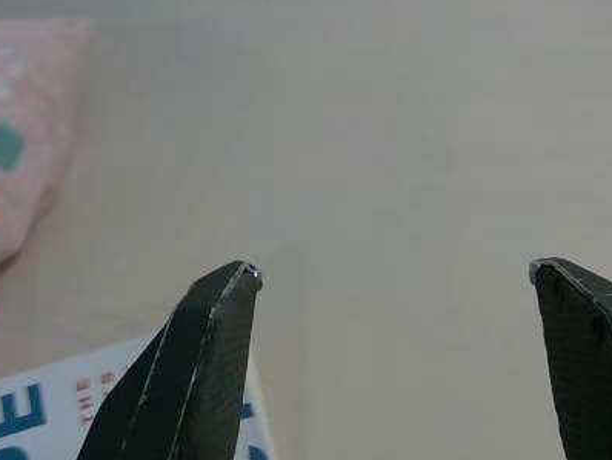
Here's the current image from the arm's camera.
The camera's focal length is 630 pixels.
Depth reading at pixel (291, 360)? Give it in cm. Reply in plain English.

The camera sees pixel (291, 360) at a depth of 41.7 cm.

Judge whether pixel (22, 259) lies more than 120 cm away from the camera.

No.

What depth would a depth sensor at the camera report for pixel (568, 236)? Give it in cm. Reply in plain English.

Looking through the camera, pixel (568, 236) is about 46.6 cm away.

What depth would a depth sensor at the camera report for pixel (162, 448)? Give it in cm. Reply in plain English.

Pixel (162, 448) has a depth from the camera of 7.0 cm.

